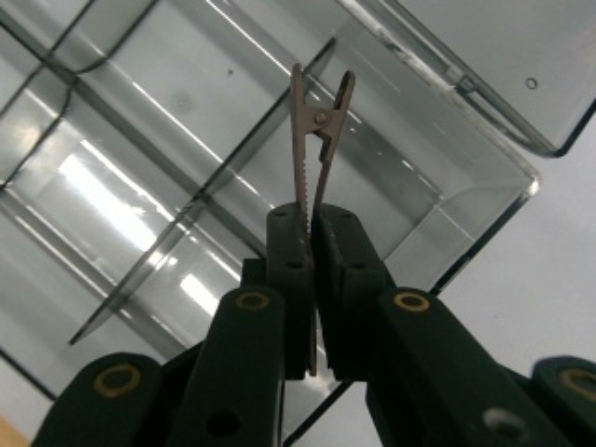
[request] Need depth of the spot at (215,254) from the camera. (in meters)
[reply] 0.141 m
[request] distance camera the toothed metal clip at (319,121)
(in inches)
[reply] 3.8 in
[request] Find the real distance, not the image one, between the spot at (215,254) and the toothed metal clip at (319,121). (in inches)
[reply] 2.6 in
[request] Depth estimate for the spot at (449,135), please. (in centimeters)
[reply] 13.9 cm
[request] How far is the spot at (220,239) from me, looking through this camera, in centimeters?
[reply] 14.0 cm
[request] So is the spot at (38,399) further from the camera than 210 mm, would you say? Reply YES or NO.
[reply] NO
